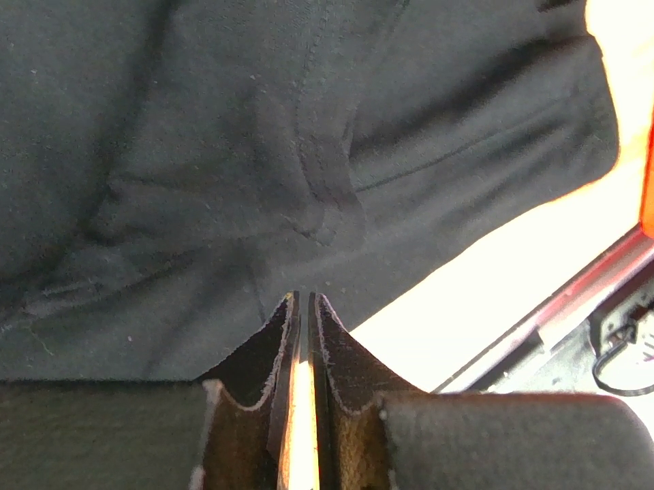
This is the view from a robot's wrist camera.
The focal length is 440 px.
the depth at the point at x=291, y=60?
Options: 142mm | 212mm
142mm
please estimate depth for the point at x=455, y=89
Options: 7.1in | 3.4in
7.1in
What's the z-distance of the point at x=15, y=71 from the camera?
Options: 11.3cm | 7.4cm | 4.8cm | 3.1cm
11.3cm
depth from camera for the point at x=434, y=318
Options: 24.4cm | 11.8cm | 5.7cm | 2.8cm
24.4cm
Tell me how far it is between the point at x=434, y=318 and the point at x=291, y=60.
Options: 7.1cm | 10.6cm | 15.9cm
15.9cm
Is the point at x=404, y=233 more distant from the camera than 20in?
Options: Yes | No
No
